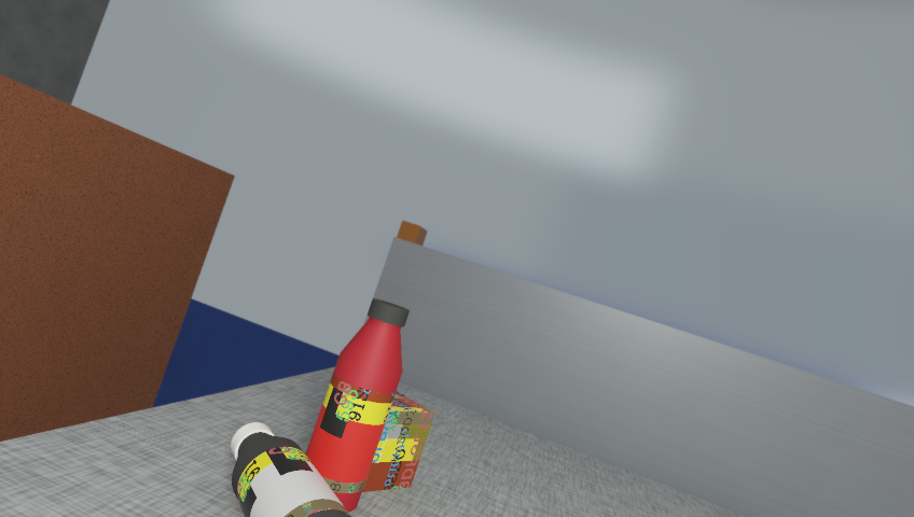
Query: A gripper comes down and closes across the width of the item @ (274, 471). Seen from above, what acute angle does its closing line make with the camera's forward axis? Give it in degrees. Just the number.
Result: 54
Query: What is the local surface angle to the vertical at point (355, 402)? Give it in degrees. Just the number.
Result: 0
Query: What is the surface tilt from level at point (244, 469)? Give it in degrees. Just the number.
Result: 74
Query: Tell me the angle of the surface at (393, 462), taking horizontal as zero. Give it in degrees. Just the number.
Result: 90
